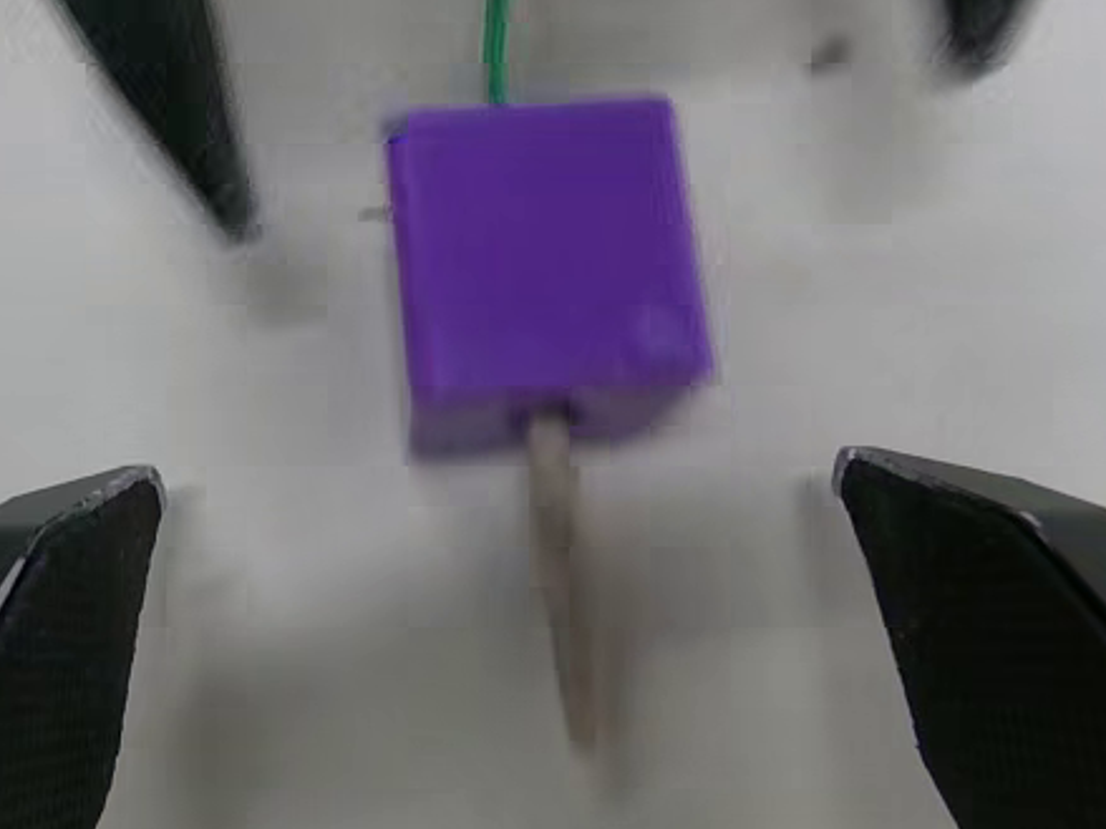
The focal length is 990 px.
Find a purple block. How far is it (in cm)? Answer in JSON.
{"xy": [540, 217], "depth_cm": 9.3}
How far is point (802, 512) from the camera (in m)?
0.106
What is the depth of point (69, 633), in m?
0.076
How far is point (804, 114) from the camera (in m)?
0.116
